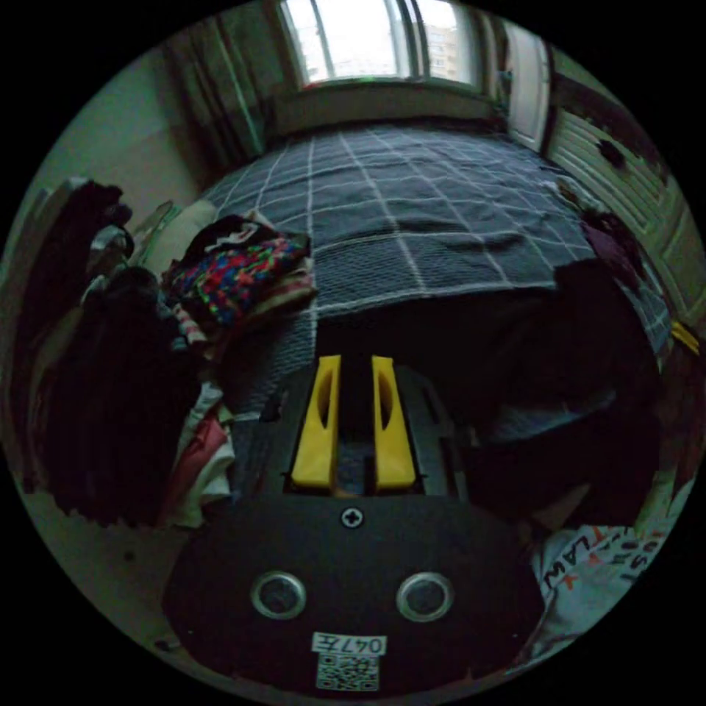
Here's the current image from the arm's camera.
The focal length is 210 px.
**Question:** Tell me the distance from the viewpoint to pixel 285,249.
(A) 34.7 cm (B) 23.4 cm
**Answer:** (A) 34.7 cm

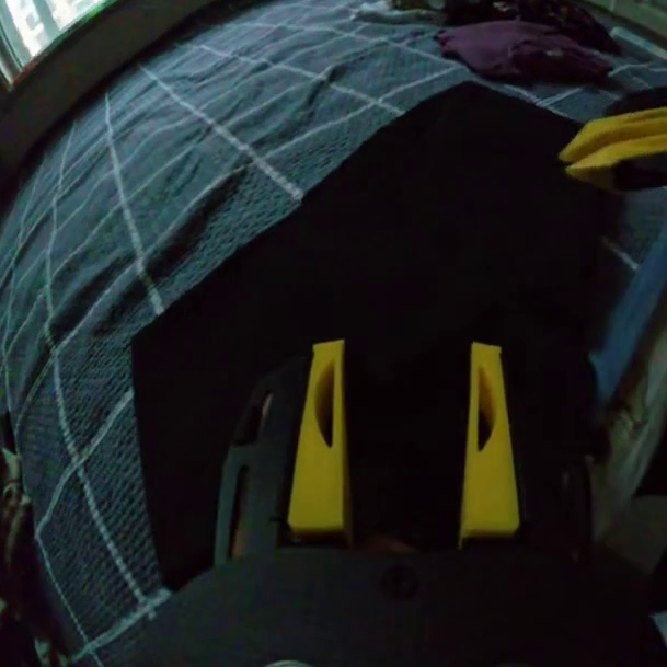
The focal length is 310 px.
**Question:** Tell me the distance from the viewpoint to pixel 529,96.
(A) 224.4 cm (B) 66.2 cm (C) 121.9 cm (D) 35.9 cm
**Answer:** (D) 35.9 cm

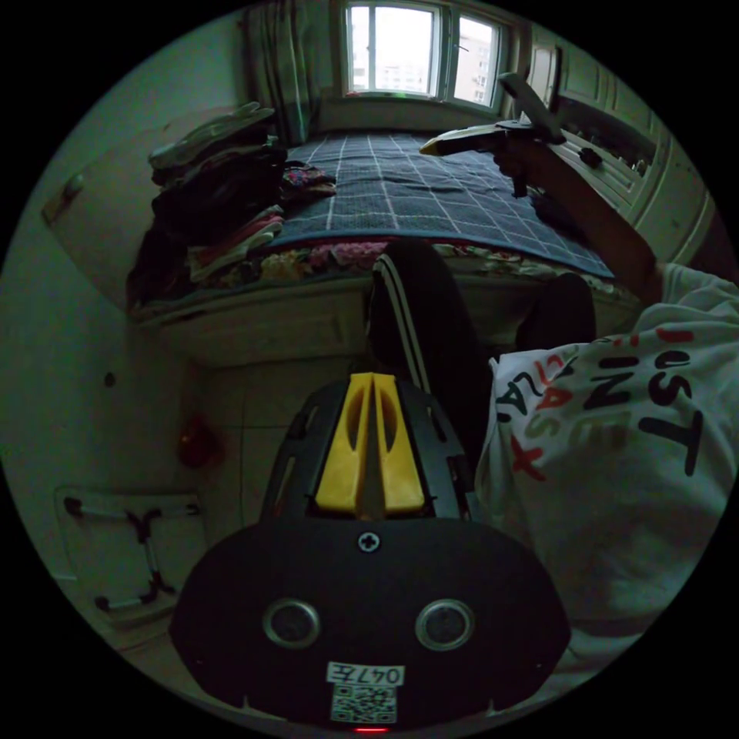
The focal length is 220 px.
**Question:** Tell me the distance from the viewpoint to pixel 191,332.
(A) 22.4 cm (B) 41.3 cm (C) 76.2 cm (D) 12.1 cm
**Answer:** (C) 76.2 cm

